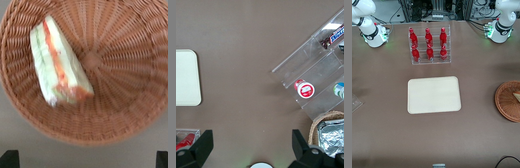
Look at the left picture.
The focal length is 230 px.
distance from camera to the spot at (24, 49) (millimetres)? 407 mm
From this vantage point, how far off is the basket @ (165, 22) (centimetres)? 33.9 cm
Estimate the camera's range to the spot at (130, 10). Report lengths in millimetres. 378 mm
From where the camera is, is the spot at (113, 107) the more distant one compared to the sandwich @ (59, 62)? Yes
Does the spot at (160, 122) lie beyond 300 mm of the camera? Yes
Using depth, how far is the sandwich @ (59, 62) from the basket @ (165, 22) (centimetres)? 17.0 cm
